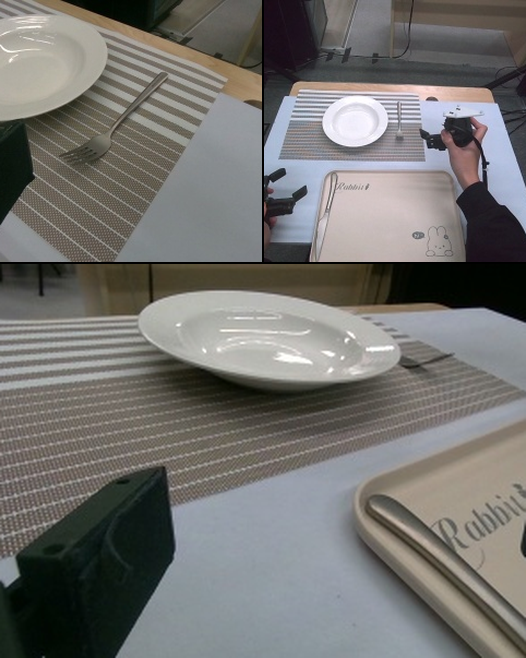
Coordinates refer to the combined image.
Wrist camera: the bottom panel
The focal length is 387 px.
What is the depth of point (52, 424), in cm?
22.8
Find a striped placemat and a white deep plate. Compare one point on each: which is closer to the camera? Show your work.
Striped placemat: pixel (64, 424), depth ≈ 23.0 cm
White deep plate: pixel (271, 337), depth ≈ 37.6 cm
Depths: 23.0 < 37.6
Closer to the camera: striped placemat
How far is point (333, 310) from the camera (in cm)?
39.5
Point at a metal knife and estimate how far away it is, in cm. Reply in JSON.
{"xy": [472, 588], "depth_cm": 16.6}
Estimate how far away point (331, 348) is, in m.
0.37
